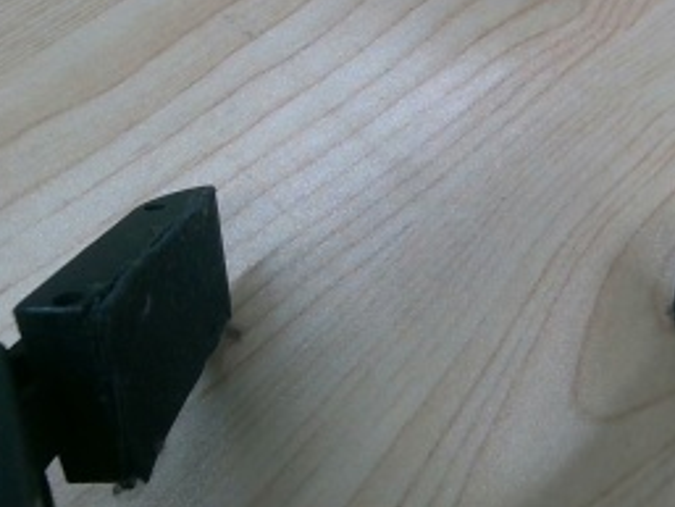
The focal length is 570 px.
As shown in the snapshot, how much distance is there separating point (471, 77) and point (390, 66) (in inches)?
0.69

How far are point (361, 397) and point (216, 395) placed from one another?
2.4cm

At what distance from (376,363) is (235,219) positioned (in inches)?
1.52

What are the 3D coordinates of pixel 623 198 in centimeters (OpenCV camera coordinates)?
(5.5, -1.1, 10.3)

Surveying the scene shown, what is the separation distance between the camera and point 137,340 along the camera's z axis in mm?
70

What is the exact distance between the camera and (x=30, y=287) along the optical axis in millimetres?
111

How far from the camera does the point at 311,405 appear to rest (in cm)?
9.7

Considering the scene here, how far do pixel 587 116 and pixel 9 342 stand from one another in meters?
0.116

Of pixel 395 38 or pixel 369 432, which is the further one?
pixel 395 38

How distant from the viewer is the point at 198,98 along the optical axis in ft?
0.402

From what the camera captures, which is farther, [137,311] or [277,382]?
[277,382]

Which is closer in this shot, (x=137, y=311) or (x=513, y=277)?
(x=137, y=311)

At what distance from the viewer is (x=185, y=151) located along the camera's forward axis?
11.8 cm

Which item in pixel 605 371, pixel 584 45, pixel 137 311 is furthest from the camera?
pixel 584 45

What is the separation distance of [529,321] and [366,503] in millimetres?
40

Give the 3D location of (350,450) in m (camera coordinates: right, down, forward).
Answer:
(0.002, 0.032, 0.093)

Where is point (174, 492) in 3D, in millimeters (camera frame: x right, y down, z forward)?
(-25, 38, 94)

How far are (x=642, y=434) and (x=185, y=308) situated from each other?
0.074m

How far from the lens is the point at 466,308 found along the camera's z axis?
0.099 metres

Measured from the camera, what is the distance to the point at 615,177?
105 millimetres

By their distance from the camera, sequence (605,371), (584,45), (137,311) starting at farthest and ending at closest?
(584,45)
(605,371)
(137,311)

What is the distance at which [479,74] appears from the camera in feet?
0.385

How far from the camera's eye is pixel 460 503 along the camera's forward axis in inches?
3.47
